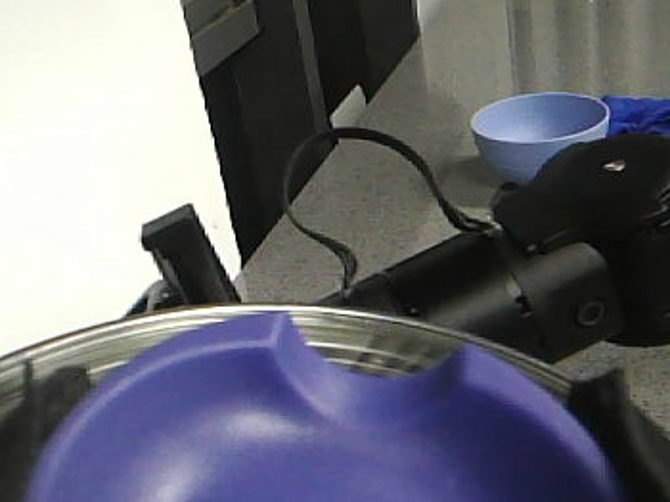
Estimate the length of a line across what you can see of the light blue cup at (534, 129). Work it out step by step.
Real size ≈ 14.6 cm
Opposite edges: (482, 156), (597, 98)
Size in the image = √((597 − 482)² + (156 − 98)²) = 129 px
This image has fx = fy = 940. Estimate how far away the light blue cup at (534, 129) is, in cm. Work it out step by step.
Distance = focal length × real size ÷ size in the image = 940 × 14.6 ÷ 129 = 106.4 cm
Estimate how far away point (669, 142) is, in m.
0.341
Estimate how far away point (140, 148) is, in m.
0.769
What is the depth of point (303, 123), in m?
1.841
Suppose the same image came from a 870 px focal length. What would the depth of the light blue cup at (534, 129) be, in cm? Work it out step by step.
Distance = focal length × real size ÷ size in the image = 870 × 14.6 ÷ 129 = 98.5 cm
